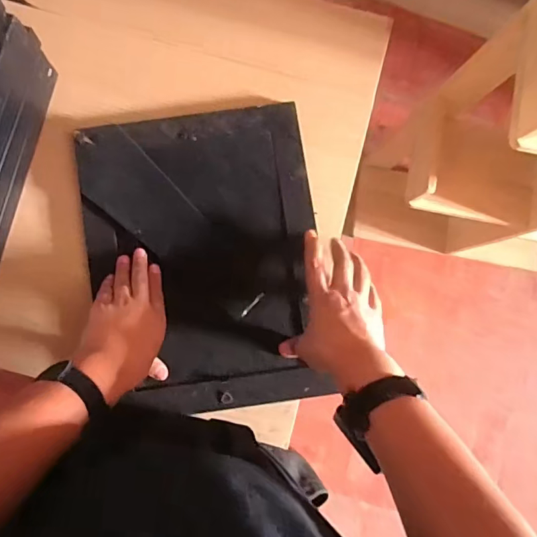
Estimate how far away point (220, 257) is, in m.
0.553
